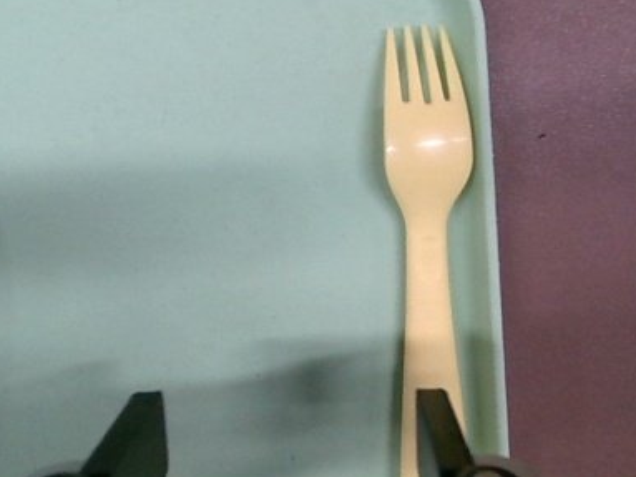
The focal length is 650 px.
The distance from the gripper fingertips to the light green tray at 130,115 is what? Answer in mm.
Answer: Around 96 millimeters, I'd say.
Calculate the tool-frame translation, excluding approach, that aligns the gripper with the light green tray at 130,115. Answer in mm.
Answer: Move the gripper 48 millimeters left and 76 millimeters up.
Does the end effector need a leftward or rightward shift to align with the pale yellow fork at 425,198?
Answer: Right, as far as I can tell.
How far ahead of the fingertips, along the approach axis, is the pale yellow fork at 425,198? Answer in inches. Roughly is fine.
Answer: The pale yellow fork at 425,198: 1 inch.
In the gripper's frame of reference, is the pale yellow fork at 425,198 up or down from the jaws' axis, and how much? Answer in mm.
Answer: For the arm to point straight at the pale yellow fork at 425,198, its up/down shift in the tool frame is 53 millimeters up.
